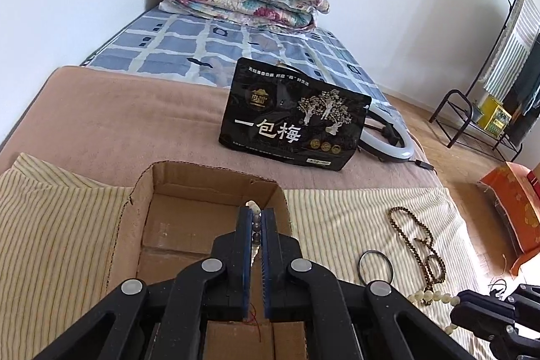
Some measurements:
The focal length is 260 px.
Which one is less deep in the scene, the black snack bag or the cardboard box at (176, 210)?
The cardboard box

For a two-finger grasp, how wide is the black snack bag? No need to be exact.
~6 inches

What is the direct line distance between the black snack bag at (284, 115) and the cardboard box at (176, 210)? No need to be exact.
~9 inches

